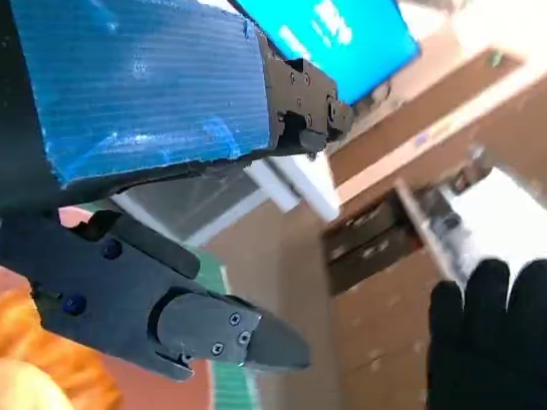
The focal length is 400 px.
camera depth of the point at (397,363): 83 inches.
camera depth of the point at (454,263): 99 inches.
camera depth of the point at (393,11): 44 inches.
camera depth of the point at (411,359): 82 inches.
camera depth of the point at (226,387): 17 inches.
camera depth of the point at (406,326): 89 inches.
